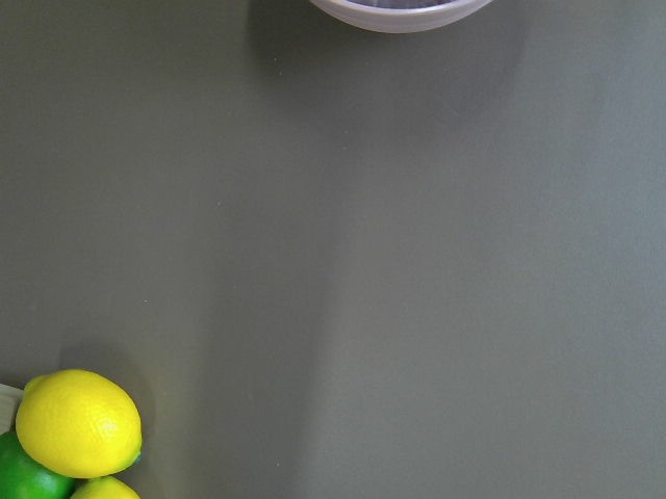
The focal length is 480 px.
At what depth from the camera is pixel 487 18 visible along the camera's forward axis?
1.131ft

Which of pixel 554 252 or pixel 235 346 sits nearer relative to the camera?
pixel 554 252

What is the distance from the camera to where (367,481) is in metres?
0.358

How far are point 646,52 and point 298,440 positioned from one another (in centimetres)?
37.5

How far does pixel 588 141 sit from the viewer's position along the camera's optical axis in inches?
13.36

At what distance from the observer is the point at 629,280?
33.8 centimetres

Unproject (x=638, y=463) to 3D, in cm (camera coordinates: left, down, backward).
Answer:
(-21.6, 15.3, -34.0)

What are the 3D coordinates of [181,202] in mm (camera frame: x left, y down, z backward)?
(116, -35, -367)

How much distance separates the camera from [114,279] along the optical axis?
373mm

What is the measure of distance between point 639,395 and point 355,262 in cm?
22.2

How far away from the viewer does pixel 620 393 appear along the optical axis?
1.116ft

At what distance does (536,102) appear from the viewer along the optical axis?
13.48 inches

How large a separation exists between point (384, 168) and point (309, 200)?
0.060m

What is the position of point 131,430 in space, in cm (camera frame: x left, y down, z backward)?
(14.7, 13.3, -34.8)

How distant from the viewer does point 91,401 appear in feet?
1.100

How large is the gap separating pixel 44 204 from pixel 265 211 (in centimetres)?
17.7

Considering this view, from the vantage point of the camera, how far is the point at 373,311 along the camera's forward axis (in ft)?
1.166

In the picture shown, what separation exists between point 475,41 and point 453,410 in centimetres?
26.8

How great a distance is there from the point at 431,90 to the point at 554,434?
26.3 cm

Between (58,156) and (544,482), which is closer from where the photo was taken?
(544,482)

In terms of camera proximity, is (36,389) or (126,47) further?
(126,47)
